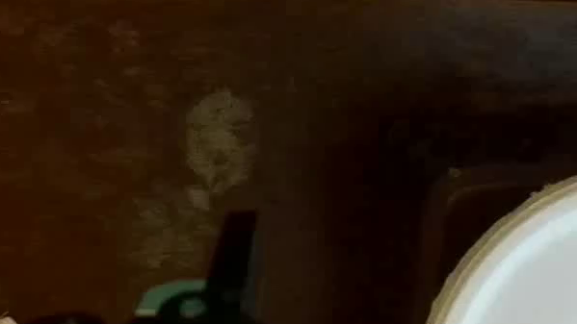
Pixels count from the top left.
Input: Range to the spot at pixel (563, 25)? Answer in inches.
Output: ~20.0 inches
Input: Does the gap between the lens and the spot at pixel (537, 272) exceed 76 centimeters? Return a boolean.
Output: false
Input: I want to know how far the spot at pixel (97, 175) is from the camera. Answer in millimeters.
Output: ~503 millimeters
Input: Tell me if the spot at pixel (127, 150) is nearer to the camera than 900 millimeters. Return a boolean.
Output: true
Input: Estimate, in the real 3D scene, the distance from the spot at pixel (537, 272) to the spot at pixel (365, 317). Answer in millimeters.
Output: ~205 millimeters
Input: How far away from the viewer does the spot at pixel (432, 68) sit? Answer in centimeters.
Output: ~50.8 centimeters
